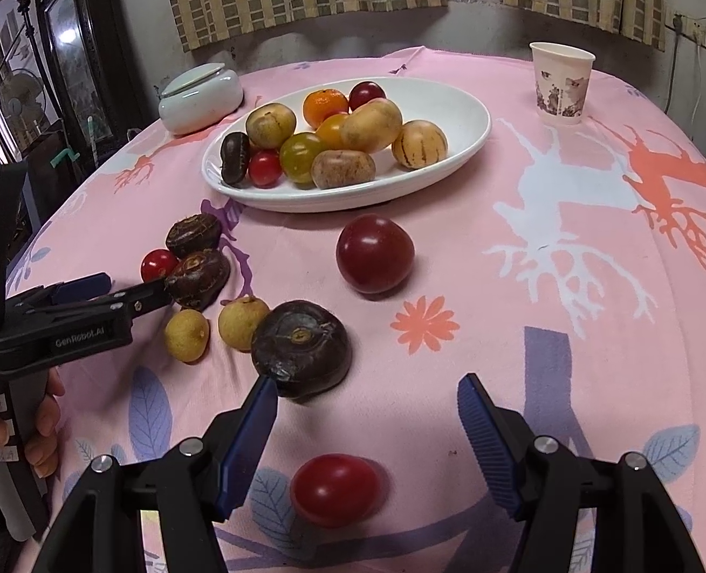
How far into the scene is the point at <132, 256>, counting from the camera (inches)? 9.6 inches
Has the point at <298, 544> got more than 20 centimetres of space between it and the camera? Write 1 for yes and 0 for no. 0
